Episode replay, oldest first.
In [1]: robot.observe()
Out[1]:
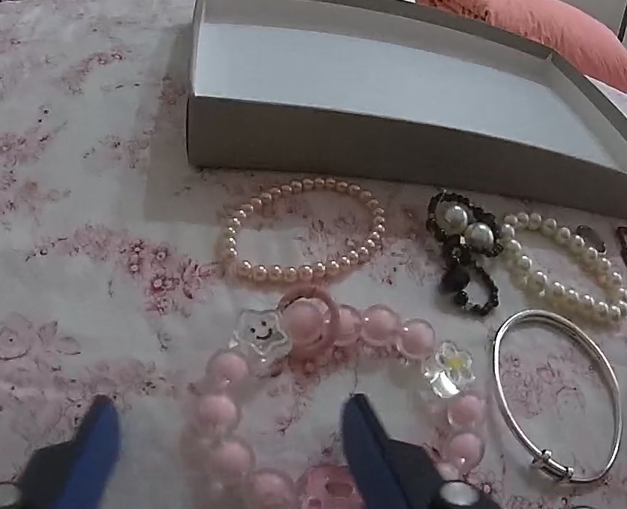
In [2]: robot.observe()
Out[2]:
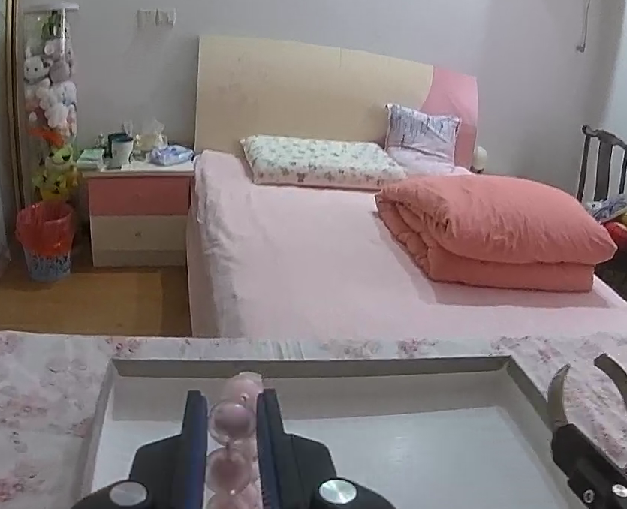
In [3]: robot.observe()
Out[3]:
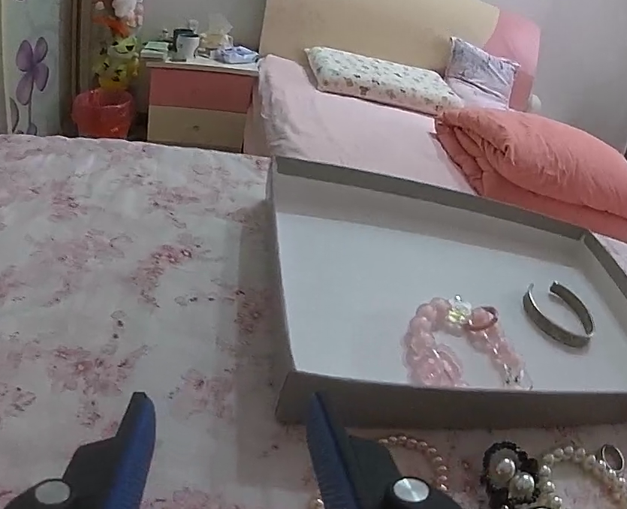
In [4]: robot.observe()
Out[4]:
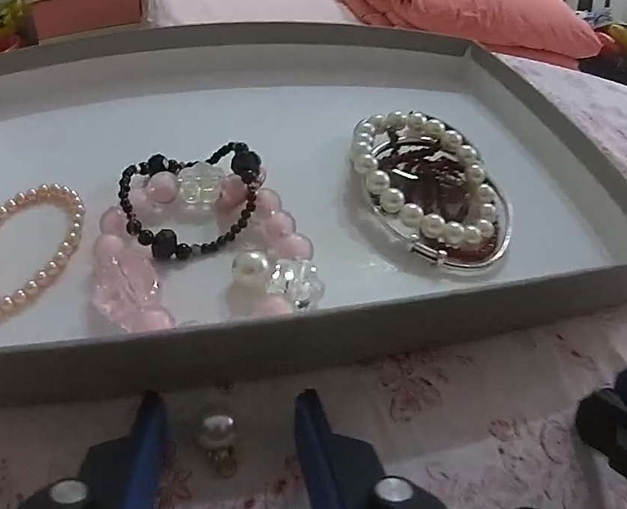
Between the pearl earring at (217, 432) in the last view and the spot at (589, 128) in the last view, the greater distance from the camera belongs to the spot at (589, 128) in the last view.
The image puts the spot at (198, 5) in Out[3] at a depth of 190.9 centimeters.
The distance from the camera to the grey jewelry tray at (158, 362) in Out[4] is 10.9 centimeters.
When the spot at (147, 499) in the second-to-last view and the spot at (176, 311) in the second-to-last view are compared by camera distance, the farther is the spot at (176, 311) in the second-to-last view.
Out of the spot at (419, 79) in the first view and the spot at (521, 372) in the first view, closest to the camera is the spot at (521, 372) in the first view.
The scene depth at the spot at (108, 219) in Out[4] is 15.3 centimeters.
